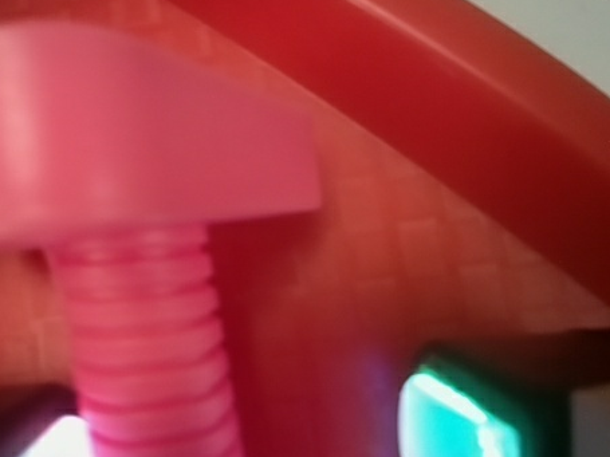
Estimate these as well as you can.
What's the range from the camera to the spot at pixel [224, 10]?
The spot at pixel [224, 10] sits about 3.0 inches away.
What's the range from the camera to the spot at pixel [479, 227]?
The spot at pixel [479, 227] sits about 2.9 inches away.
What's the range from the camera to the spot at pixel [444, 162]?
The spot at pixel [444, 162] sits about 2.9 inches away.
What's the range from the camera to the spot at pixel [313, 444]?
The spot at pixel [313, 444] sits about 2.6 inches away.
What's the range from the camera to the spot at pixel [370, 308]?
The spot at pixel [370, 308] sits about 2.8 inches away.
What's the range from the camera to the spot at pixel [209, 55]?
The spot at pixel [209, 55] sits about 3.1 inches away.
